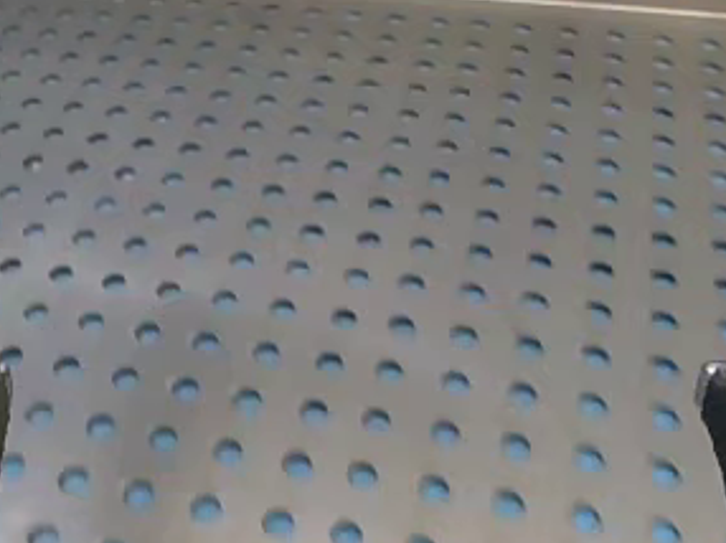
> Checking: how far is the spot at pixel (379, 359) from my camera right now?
23.6 cm
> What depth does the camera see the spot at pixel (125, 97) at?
31.5 cm
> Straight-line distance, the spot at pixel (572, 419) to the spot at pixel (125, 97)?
17.5 cm
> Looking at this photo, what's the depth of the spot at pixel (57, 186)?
28.3 cm
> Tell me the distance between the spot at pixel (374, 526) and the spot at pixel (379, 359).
4.4 cm
